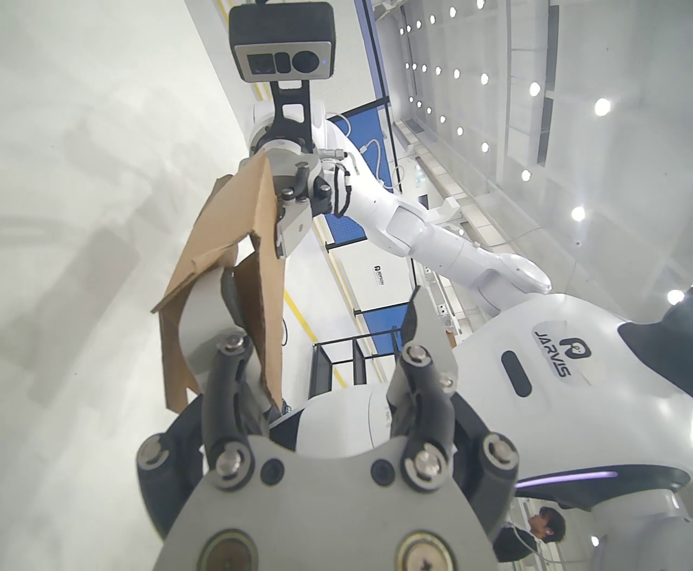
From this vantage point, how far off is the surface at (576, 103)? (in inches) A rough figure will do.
Roughly 118 in.

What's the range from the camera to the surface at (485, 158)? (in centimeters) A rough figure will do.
I'd estimate 506 cm.

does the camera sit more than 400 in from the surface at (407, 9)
no

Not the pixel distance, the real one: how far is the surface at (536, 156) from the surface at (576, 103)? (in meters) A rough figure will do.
1.02 m or so.

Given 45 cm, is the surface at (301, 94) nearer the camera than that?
yes

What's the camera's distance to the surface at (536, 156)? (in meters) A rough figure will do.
3.97 m or so.

